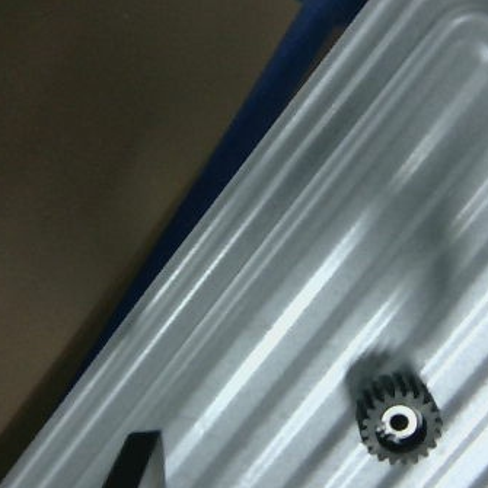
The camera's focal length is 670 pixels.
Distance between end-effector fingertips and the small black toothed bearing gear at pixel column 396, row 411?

2.3 cm

